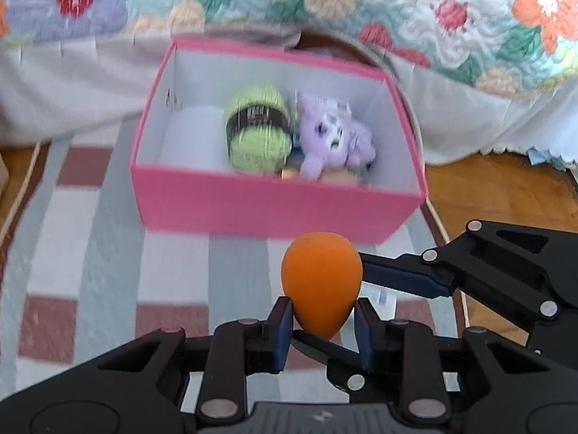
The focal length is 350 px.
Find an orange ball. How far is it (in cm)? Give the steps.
Position in the image: (321, 267)
Edge pixels: (301, 325), (337, 234)
Size in the image = √((337 − 301)² + (325 − 234)²) = 98 px
Physical size ≈ 4.3 cm
Distance from the camera = focal length × physical size ÷ size in the image = 350 × 4.3 ÷ 98 = 15.4 cm
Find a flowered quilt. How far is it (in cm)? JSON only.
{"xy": [510, 13], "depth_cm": 31.9}
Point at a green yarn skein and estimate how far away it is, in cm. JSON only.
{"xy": [255, 131], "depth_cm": 36.7}
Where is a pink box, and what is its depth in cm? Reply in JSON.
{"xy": [187, 186], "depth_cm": 29.0}
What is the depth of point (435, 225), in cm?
47.7
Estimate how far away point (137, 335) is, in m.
0.285
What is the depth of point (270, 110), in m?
0.387
